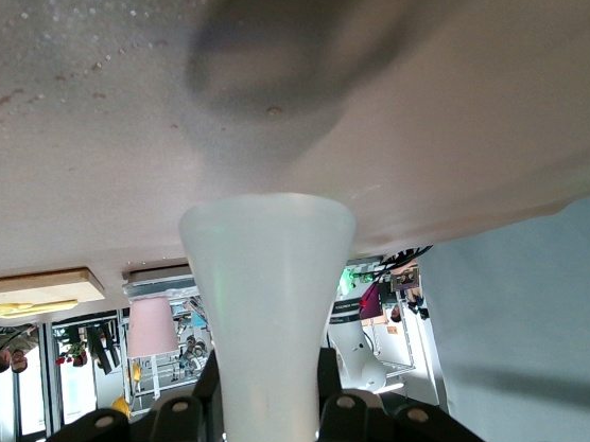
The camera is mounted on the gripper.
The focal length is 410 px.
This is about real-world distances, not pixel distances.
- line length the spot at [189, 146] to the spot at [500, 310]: 1840 mm
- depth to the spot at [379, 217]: 512 mm
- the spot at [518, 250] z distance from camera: 1598 mm
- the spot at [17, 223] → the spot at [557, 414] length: 1861 mm
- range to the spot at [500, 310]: 1728 mm
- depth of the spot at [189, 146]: 190 mm
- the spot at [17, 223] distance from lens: 262 mm
